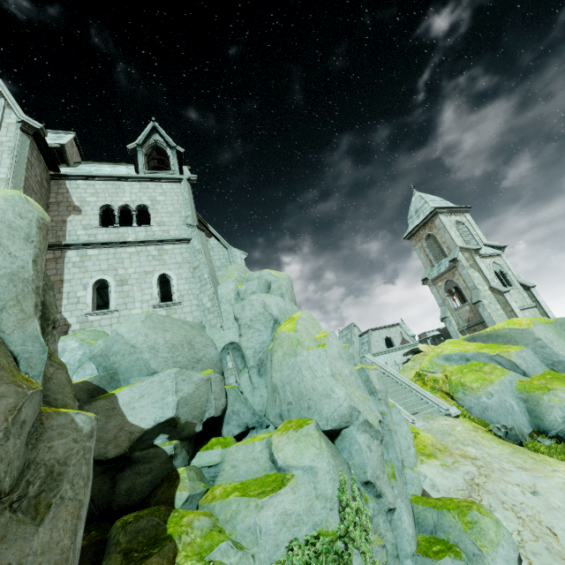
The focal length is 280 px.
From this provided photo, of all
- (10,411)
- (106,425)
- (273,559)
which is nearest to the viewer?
(10,411)

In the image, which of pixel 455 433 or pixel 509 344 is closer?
pixel 455 433

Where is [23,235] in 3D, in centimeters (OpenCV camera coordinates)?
(-421, -77, 459)

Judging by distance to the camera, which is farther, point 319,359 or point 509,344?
point 509,344

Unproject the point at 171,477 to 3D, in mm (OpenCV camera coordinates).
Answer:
(-3450, 6062, 8797)

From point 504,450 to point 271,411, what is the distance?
10.8m

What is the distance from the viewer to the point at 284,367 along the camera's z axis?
34.7 ft

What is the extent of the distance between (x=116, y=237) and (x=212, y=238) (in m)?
7.04

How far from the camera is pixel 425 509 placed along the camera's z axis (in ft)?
31.3

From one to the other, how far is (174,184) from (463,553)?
22.7m

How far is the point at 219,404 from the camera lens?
1144cm

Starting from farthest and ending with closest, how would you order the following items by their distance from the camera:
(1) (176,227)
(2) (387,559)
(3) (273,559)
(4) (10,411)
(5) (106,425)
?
(1) (176,227)
(5) (106,425)
(2) (387,559)
(3) (273,559)
(4) (10,411)

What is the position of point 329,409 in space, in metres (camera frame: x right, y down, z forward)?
(1.57, 4.20, 9.38)

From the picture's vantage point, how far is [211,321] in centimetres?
1526

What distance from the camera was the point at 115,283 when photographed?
15.2 metres

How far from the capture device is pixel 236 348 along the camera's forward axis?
14.2 metres

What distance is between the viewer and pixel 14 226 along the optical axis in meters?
4.54

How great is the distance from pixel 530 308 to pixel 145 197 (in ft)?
114

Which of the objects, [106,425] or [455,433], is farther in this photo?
[455,433]

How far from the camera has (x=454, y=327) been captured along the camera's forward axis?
1174 inches

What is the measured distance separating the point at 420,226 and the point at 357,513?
32311 millimetres

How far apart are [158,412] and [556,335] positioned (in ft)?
80.6

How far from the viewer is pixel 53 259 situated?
588 inches
